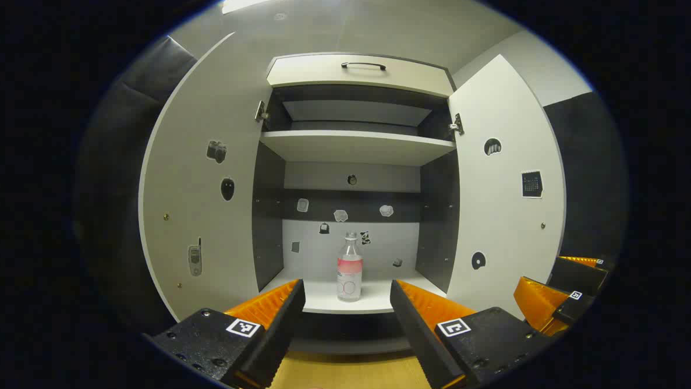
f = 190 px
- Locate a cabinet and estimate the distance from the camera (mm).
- (358, 75), 375 millimetres
